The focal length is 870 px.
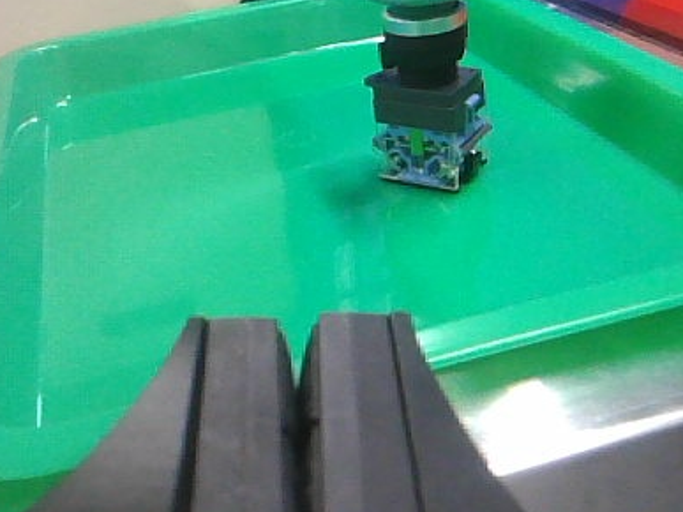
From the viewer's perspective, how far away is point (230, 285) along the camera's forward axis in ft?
0.929

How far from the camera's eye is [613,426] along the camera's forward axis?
7.62 inches

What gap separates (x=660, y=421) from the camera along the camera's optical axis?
0.637ft

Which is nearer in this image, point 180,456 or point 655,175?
point 180,456

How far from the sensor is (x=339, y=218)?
12.28 inches

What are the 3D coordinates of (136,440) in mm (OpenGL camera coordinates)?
(-20, -18, -87)

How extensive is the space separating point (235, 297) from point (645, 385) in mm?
126

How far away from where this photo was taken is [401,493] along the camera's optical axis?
0.082 meters

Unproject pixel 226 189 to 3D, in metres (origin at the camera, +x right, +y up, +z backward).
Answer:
(-0.045, 0.026, -0.340)

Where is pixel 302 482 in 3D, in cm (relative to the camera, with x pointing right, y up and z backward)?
(-0.4, -2.2, -8.7)

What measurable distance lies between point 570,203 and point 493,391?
11.9cm

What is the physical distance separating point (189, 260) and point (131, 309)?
0.031m

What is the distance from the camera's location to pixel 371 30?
476mm

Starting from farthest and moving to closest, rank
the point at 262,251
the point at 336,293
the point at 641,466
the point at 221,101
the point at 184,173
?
the point at 221,101 > the point at 184,173 > the point at 262,251 > the point at 336,293 > the point at 641,466

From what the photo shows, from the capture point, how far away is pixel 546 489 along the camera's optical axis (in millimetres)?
187

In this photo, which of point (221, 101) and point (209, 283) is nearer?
point (209, 283)

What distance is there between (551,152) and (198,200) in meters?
0.137

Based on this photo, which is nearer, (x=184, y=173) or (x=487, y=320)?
(x=487, y=320)

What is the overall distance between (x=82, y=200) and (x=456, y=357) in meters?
0.200

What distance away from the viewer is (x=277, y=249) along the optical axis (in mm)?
298

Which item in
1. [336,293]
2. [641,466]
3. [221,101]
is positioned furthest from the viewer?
[221,101]

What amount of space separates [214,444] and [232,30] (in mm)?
397

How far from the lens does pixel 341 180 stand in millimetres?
336
